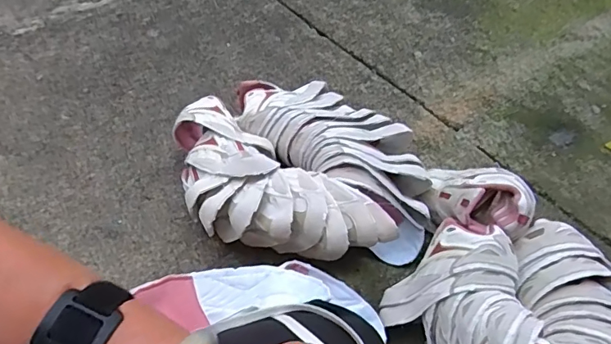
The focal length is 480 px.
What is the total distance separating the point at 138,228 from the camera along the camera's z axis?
96.3 centimetres

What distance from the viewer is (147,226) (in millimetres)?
965

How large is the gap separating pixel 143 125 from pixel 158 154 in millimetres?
102

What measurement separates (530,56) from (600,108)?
0.237 m

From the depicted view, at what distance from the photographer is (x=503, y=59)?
4.406 ft

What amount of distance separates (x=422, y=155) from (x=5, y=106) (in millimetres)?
1006

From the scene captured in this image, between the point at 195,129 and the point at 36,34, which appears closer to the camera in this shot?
the point at 195,129

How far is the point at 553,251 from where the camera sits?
2.579 ft

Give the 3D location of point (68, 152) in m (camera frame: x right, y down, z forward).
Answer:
(-0.535, -0.043, 1.079)

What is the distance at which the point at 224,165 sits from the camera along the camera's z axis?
2.870 ft

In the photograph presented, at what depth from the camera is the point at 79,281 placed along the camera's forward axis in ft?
0.874

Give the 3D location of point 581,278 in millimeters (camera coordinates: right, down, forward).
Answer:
(441, 170, 763)

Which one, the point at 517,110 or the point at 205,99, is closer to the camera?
the point at 205,99

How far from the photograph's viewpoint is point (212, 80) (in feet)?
4.126

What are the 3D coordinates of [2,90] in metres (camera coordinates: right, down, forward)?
(-0.757, -0.204, 1.196)

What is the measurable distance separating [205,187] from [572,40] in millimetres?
1200

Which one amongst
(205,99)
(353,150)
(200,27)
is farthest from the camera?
(200,27)

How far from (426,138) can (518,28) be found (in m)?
0.596

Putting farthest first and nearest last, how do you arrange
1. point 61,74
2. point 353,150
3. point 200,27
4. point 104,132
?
1. point 200,27
2. point 61,74
3. point 104,132
4. point 353,150

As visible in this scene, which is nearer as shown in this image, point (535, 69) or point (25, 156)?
point (25, 156)

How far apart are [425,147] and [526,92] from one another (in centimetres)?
36.2

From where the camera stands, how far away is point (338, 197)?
83.9 centimetres

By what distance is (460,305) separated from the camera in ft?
2.342
